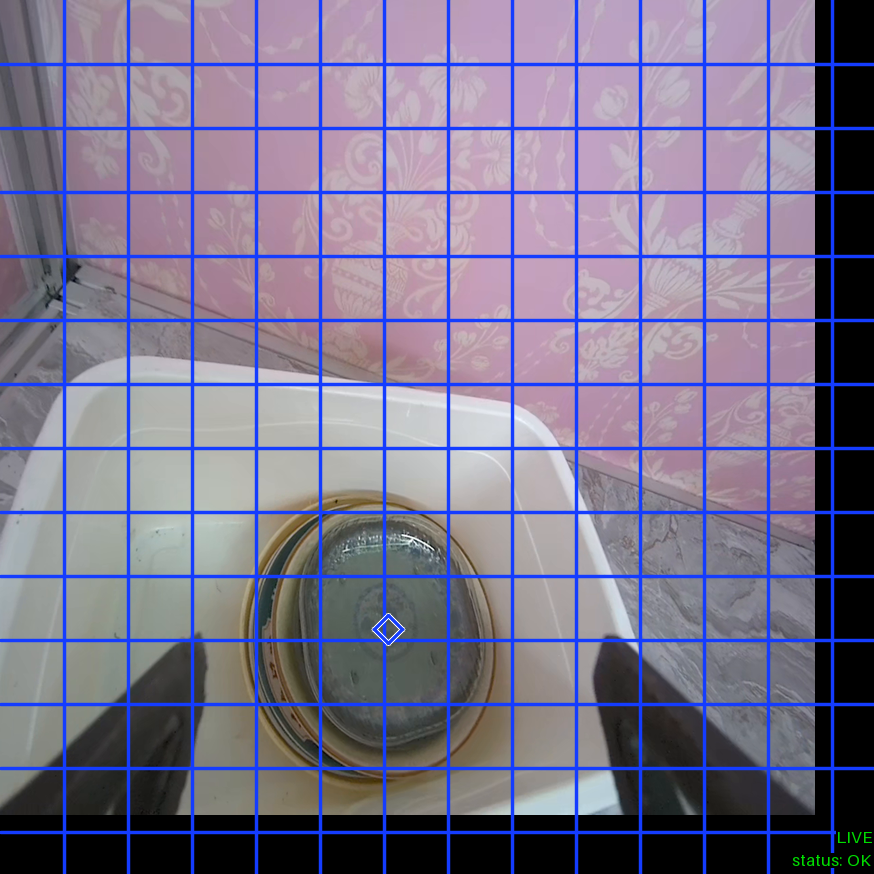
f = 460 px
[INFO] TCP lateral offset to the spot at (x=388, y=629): Left by 0.006 m
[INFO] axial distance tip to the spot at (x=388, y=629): 0.184 m
